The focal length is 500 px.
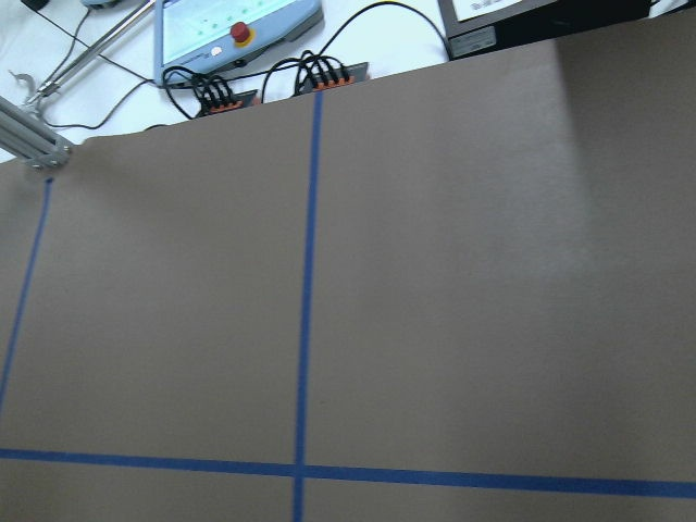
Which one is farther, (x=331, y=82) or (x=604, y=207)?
(x=331, y=82)

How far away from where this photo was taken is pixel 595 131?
17.24 inches

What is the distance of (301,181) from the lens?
544 millimetres

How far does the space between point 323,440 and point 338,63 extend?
1.535 feet

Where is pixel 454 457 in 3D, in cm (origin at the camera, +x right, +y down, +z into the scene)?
(8.2, 15.4, 39.1)

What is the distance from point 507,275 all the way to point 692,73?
23.3cm

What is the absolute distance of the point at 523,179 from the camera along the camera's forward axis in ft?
1.468

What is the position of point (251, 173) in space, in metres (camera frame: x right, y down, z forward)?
(-0.111, -0.098, 0.575)

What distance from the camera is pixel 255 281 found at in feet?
1.710

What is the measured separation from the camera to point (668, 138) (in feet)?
1.352

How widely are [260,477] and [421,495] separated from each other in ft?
0.480

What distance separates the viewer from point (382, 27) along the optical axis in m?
0.706

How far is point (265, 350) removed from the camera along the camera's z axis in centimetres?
48.8

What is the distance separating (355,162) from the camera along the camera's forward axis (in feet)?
1.720

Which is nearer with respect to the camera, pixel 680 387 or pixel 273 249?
pixel 680 387

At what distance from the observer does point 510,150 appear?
0.462 metres

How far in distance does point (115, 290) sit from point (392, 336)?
349 millimetres

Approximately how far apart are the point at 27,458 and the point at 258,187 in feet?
1.304

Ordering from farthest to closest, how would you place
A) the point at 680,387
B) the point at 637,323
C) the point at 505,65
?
the point at 505,65
the point at 637,323
the point at 680,387

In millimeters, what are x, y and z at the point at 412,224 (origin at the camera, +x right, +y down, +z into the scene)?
(61, -33, 474)

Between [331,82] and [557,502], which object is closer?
[557,502]

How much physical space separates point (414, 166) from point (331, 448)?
0.898ft

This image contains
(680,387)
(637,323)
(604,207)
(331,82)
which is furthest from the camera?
(331,82)
